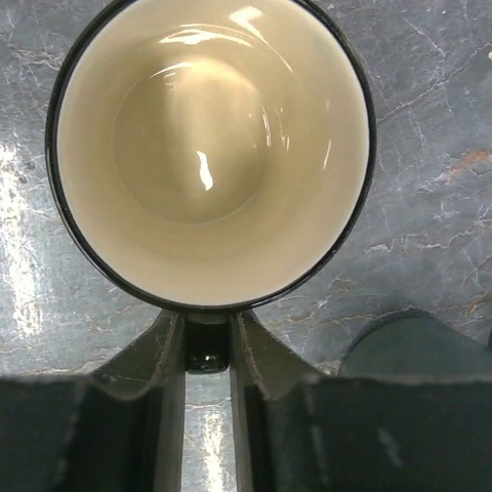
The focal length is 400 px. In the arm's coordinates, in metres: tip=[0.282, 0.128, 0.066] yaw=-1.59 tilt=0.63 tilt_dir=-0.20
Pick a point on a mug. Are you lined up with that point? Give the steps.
Mug: at (210, 127)
Going straight down, the gripper lands at: (209, 302)
Gap right in the picture ≈ 0.006 m
Gap up in the picture ≈ 0.064 m
Picture right, in the arm's axes = (cos(yaw), sin(yaw)) = (cos(-1.59), sin(-1.59)) = (-0.019, -1.000)
Picture up, in the arm's axes = (-sin(yaw), cos(yaw)) = (1.000, -0.019)
Move = gap right × picture right + gap up × picture up = 0.006 × (-0.019, -1.000) + 0.064 × (1.000, -0.019) = (0.064, -0.007) m
New position = tip + move = (0.282, 0.128) + (0.064, -0.007) = (0.346, 0.121) m
Distance to move = √(0.064² + (-0.007)²) = 0.064 m
Lined up (within 0.02 m)? 0.064 ≥ 0.02, so no
